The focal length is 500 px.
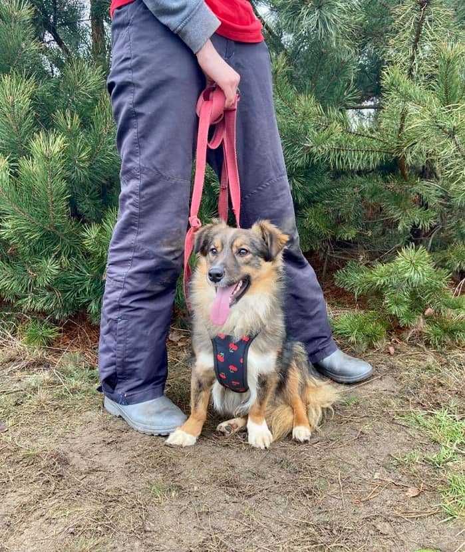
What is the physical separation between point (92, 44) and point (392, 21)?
2.10 meters

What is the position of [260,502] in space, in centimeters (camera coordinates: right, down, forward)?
(11, 85, 187)

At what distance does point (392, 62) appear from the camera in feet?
10.7

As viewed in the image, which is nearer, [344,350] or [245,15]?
[245,15]

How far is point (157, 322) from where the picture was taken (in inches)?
94.3

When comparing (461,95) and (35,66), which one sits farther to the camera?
(35,66)

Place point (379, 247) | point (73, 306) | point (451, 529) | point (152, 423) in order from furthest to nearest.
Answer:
1. point (379, 247)
2. point (73, 306)
3. point (152, 423)
4. point (451, 529)

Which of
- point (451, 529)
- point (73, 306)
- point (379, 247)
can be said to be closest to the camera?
point (451, 529)

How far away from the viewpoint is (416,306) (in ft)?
10.8

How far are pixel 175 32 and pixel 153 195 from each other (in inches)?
27.2

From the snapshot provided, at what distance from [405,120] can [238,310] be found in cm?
165

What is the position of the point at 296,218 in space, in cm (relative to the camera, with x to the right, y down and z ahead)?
(50, -45, 386)

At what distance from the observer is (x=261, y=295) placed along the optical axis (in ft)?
8.03

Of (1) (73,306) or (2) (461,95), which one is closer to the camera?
(2) (461,95)

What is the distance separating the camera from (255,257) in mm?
2447

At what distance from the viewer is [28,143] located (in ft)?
10.2

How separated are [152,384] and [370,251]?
229 centimetres

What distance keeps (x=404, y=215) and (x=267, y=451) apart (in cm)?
197

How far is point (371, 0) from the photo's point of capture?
3.46 meters

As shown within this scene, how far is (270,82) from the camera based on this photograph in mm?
2588

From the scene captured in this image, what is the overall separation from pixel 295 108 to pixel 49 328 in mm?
2185

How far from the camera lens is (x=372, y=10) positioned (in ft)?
11.5

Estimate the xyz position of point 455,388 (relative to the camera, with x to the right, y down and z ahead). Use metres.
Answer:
(1.23, 0.62, 2.74)
